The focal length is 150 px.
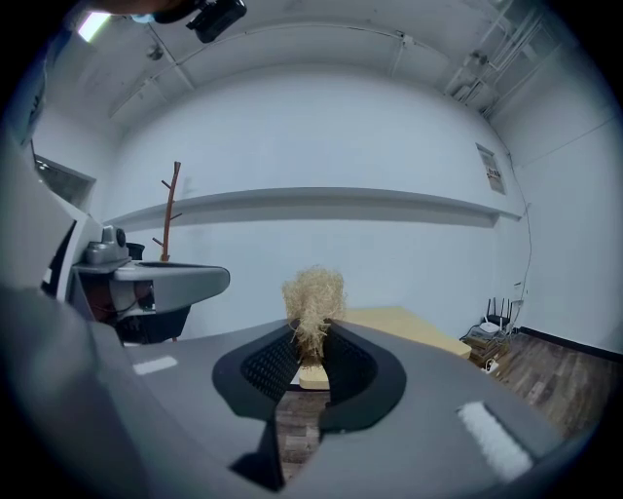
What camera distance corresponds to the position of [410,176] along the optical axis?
0.803 meters

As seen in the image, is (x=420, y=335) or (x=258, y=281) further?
(x=258, y=281)

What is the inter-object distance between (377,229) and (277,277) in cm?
73.1

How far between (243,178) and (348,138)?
71.8 centimetres

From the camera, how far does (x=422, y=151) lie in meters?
0.818

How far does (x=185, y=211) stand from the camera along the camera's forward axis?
0.962m

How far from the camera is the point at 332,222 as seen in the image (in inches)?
37.06

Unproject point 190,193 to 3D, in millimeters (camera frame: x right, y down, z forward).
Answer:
(-860, -378, 815)

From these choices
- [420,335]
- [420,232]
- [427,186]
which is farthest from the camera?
[420,232]

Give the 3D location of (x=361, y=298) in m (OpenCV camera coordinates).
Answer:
(0.320, 0.339, 0.919)

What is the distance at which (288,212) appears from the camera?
0.948 metres

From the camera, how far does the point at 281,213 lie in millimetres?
948

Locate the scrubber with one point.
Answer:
[314, 298]

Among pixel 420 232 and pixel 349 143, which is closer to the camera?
pixel 349 143

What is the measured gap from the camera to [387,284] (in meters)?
0.920

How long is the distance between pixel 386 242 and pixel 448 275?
2.048 ft

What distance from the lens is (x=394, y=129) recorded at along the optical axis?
0.830m

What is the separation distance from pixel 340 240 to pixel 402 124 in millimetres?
1052
